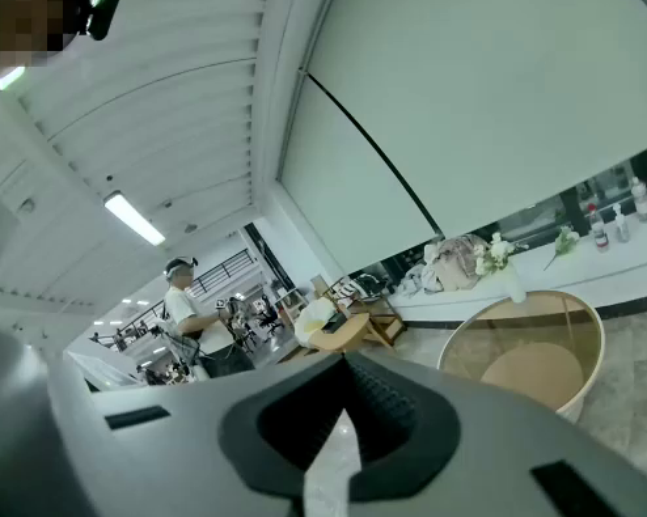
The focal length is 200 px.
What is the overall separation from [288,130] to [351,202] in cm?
120.0

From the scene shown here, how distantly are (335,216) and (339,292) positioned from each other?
0.911 m

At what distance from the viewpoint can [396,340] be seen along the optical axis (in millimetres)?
1924

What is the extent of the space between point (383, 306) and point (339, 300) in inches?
19.46

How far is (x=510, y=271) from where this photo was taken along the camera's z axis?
1.922 feet

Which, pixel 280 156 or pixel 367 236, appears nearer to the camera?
pixel 367 236

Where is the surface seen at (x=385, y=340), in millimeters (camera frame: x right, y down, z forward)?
(598, 816, 1797)

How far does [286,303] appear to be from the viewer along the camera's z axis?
167.63 inches

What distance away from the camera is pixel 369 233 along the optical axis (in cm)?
199.1

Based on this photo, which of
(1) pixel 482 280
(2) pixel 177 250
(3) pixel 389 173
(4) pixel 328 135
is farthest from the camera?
(2) pixel 177 250

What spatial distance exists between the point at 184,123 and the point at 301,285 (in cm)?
384.0

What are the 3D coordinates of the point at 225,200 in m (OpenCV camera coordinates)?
(-1.737, -1.006, 3.296)

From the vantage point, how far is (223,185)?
2861 millimetres

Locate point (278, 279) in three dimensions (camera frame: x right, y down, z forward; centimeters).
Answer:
(-127.4, 58.7, 553.4)

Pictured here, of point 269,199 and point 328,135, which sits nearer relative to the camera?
point 328,135

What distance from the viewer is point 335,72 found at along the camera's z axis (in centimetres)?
121.0

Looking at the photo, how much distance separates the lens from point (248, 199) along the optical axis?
12.339ft

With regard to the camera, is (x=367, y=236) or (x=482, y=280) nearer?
(x=482, y=280)

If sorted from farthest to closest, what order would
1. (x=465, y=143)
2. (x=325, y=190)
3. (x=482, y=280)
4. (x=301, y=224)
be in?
1. (x=301, y=224)
2. (x=325, y=190)
3. (x=482, y=280)
4. (x=465, y=143)

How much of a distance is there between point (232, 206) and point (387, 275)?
3071 millimetres

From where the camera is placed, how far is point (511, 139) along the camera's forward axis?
2.071 feet

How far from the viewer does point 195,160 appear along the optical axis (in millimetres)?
2077

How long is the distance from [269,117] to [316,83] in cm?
69.4
